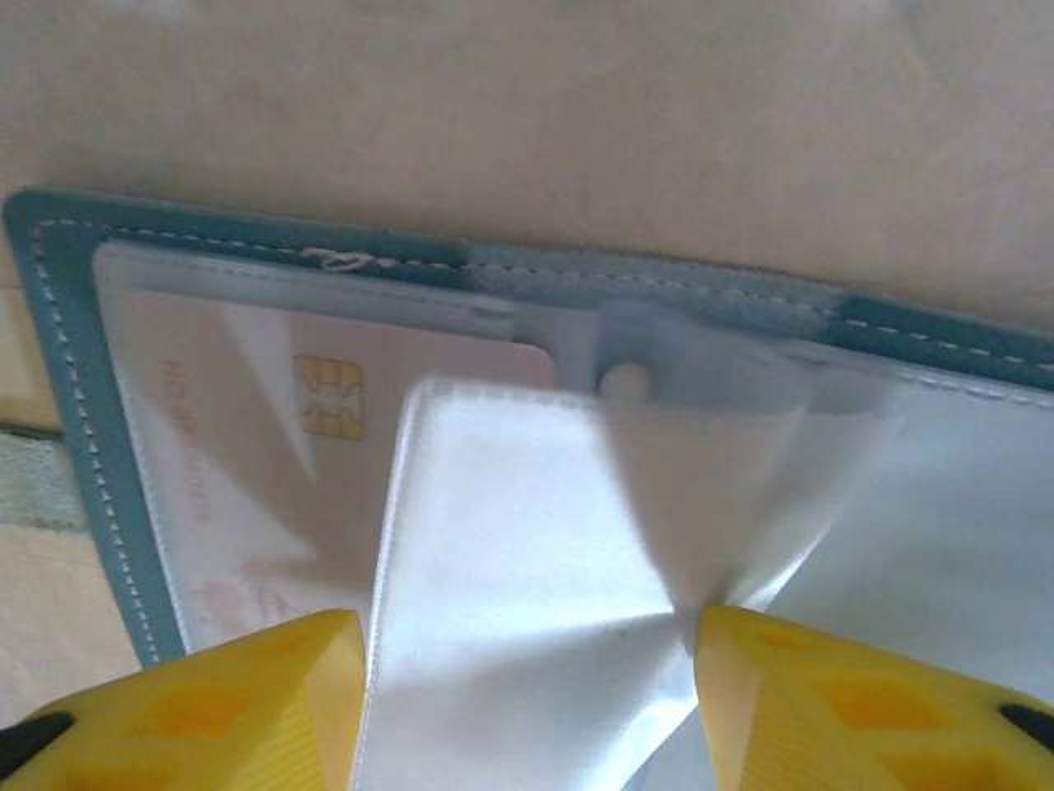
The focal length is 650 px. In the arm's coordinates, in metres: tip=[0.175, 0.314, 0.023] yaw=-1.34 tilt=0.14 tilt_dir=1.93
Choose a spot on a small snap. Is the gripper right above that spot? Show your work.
Small snap: pixel (621, 379)
Spot straight below the gripper: (533, 622)
Offset right in the image: about 0.011 m
Offset up in the image: about 0.039 m
Image right, in the arm's axes = (cos(yaw), sin(yaw)) = (cos(-1.34), sin(-1.34)) = (0.229, -0.973)
Image up, in the arm's axes = (-sin(yaw), cos(yaw)) = (0.973, 0.229)
Move = offset right * image right + offset up * image up = 0.011 * (0.229, -0.973) + 0.039 * (0.973, 0.229) = (0.040, -0.002) m
Target = tip + move = (0.175, 0.314) + (0.040, -0.002) = (0.215, 0.312) m
Length of the move = sqrt(0.040^2 + (-0.002)^2) = 0.040 m
Lined up (within 0.02 m)? 0.040 >= 0.02, so no
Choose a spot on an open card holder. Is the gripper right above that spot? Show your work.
Open card holder: pixel (74, 412)
Spot straight below the gripper: (533, 622)
Offset right in the image: about -0.073 m
Offset up in the image: about 0.027 m
Image right, in the arm's axes = (cos(yaw), sin(yaw)) = (cos(-1.34), sin(-1.34)) = (0.229, -0.973)
Image up, in the arm's axes = (-sin(yaw), cos(yaw)) = (0.973, 0.229)
Move = offset right * image right + offset up * image up = -0.073 * (0.229, -0.973) + 0.027 * (0.973, 0.229) = (0.010, 0.077) m
Target = tip + move = (0.175, 0.314) + (0.010, 0.077) = (0.185, 0.391) m
Length of the move = sqrt(0.010^2 + 0.077^2) = 0.078 m
Lined up (within 0.02 m)? 0.078 >= 0.02, so no
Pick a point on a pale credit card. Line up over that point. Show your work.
Pale credit card: pixel (247, 412)
Spot straight below the gripper: (533, 622)
Offset right in the image: about -0.042 m
Offset up in the image: about 0.029 m
Image right, in the arm's axes = (cos(yaw), sin(yaw)) = (cos(-1.34), sin(-1.34)) = (0.229, -0.973)
Image up, in the arm's axes = (-sin(yaw), cos(yaw)) = (0.973, 0.229)
Move = offset right * image right + offset up * image up = -0.042 * (0.229, -0.973) + 0.029 * (0.973, 0.229) = (0.019, 0.048) m
Target = tip + move = (0.175, 0.314) + (0.019, 0.048) = (0.194, 0.362) m
Length of the move = sqrt(0.019^2 + 0.048^2) = 0.052 m
Lined up before the move (within 0.02 m)? 0.052 >= 0.02, so no
